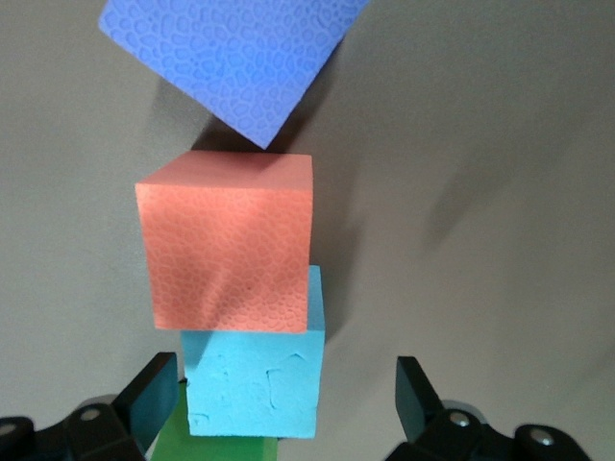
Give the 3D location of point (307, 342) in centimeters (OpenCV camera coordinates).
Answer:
(-0.1, 4.4, 15.3)

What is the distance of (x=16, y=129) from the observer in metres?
0.17

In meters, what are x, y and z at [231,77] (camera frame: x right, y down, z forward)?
(-0.024, -0.047, 0.112)

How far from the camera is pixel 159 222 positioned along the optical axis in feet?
0.42

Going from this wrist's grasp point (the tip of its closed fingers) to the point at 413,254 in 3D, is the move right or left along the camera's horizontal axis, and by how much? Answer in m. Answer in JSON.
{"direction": "right", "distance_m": 0.067}

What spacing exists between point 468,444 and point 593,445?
0.833 ft

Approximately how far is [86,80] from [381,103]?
0.13m

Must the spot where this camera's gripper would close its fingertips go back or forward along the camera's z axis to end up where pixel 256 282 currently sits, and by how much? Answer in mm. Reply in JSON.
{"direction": "back", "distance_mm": 27}

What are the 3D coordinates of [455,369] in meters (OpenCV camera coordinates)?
(0.092, 0.085, 0.235)

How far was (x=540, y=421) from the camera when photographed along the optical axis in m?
0.25

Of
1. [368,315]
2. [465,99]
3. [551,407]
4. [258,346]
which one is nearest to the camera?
[258,346]

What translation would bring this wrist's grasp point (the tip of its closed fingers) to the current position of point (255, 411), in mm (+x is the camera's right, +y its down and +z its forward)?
(-15, 17, 2)

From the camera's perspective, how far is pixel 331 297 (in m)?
0.21

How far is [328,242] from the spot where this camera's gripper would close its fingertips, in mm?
70

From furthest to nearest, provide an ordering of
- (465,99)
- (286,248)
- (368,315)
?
(368,315)
(465,99)
(286,248)

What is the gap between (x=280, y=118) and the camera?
117 millimetres

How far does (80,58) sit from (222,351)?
0.14 m

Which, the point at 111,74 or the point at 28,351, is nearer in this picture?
the point at 111,74

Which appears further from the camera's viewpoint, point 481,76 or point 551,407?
point 551,407

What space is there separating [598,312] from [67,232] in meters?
0.30

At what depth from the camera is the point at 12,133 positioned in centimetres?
17.3

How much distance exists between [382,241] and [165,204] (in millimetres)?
116

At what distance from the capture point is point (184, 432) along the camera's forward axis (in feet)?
0.66

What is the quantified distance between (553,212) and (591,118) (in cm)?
4.8

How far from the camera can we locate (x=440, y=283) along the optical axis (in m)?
0.21

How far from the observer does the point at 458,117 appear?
0.18 meters

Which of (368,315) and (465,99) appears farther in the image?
(368,315)
